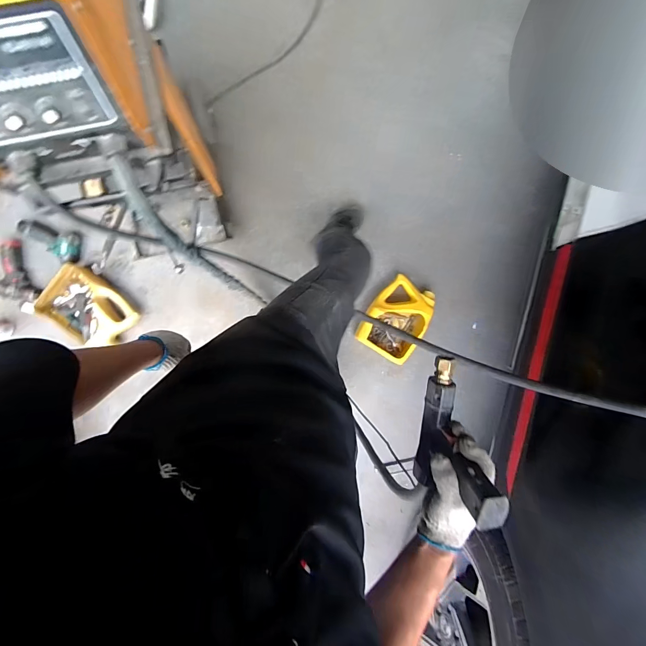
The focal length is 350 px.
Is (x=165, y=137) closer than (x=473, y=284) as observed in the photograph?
Yes

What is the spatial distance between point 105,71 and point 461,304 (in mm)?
1308

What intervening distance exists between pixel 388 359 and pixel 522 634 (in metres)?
0.793

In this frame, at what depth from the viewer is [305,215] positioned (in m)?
1.288

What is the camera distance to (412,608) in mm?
431

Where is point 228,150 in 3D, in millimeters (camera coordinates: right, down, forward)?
(-354, -644, 1293)

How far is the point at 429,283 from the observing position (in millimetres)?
1495

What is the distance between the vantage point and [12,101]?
1.764 ft

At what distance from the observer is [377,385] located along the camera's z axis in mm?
1334

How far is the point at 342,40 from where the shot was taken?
1.378 meters

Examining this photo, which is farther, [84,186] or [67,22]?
[84,186]

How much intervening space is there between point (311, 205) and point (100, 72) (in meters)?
0.813

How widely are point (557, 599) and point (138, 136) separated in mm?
1189

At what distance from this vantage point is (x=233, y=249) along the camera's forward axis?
1319 millimetres

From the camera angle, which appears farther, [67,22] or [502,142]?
[502,142]

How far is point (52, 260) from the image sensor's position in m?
1.252

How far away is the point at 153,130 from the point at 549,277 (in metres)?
1.035

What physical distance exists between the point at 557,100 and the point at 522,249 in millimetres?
456

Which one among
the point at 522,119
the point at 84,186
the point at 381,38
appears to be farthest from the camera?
the point at 381,38

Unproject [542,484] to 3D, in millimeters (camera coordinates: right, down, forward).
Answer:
(490, 359, 772)

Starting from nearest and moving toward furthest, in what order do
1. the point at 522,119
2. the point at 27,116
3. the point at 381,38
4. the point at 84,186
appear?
the point at 27,116 → the point at 84,186 → the point at 522,119 → the point at 381,38

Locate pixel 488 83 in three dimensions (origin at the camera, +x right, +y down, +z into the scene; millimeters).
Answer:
(603, -869, 1259)

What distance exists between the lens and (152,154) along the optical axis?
680mm
